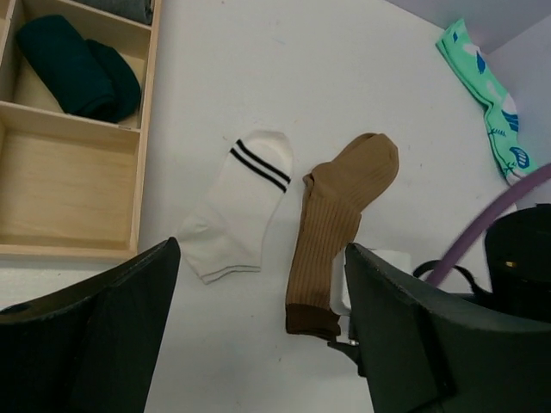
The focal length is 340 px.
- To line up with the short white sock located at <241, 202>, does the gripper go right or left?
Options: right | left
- left
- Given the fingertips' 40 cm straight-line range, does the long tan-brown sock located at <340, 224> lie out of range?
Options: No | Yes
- No
